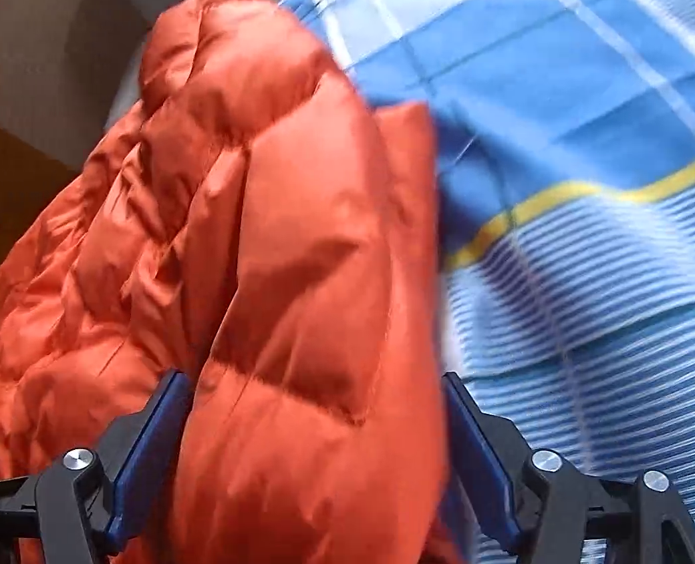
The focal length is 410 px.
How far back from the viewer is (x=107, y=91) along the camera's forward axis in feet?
3.80

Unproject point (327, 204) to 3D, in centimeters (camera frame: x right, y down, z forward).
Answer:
(-0.5, -1.9, 10.3)

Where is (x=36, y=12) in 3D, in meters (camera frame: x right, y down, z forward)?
(-0.975, -0.875, 0.823)

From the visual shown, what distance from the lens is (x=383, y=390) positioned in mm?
89

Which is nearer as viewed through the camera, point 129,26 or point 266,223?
point 266,223

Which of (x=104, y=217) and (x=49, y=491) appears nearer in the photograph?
(x=49, y=491)

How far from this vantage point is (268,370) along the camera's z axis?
97mm

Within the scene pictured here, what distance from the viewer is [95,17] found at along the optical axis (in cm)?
91.3

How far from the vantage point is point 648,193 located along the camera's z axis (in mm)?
113

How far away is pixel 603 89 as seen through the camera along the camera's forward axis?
5.21 inches

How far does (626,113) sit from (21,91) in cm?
169.5

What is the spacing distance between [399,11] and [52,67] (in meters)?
1.43

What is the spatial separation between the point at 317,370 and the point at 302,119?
74mm

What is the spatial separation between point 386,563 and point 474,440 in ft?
0.11

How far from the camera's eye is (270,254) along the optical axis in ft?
0.33

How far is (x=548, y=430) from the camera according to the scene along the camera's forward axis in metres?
0.10

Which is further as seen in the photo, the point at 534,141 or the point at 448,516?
the point at 534,141
